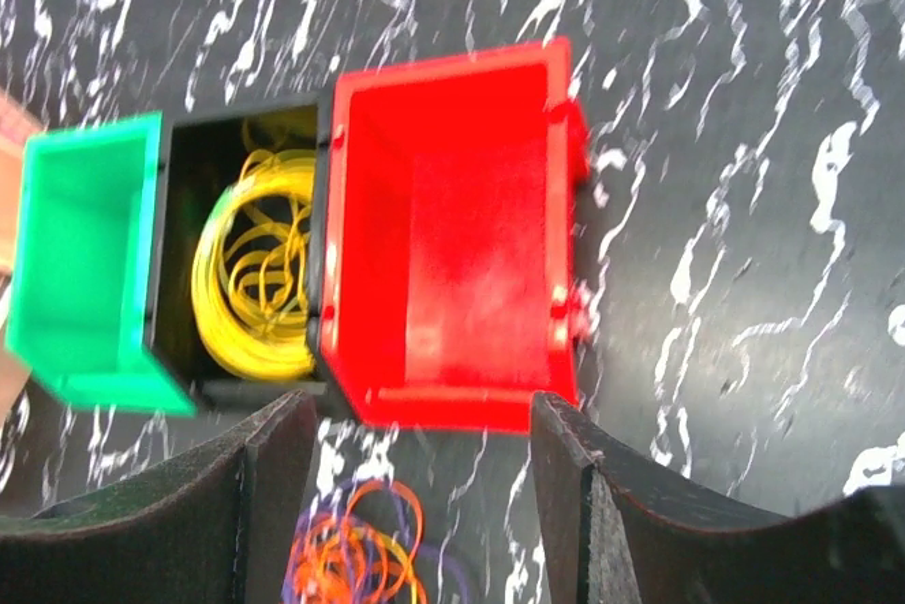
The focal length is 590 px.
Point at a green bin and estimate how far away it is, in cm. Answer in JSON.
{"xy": [75, 331], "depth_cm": 41.7}
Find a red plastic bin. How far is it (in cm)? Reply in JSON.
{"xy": [457, 129], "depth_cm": 32.5}
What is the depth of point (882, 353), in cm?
27.4
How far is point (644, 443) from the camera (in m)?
0.308
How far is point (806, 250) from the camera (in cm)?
29.0
